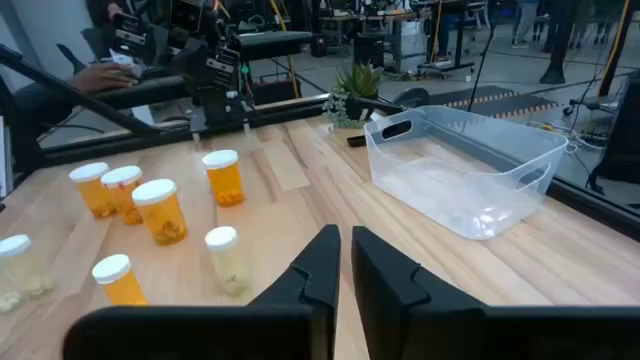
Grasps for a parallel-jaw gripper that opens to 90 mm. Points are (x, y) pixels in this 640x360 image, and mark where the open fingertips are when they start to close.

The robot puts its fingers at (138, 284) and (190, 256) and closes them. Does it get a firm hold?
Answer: No

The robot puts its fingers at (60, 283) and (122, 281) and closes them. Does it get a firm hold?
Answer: No

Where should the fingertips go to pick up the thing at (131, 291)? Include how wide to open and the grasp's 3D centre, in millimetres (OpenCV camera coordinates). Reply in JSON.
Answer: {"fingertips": [[92, 308], [152, 276]], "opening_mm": 48, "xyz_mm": [-165, 94, 273]}

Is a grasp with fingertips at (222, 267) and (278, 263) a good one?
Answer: No

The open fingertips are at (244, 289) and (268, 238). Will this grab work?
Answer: No

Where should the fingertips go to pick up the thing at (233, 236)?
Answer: [[200, 270], [254, 251]]

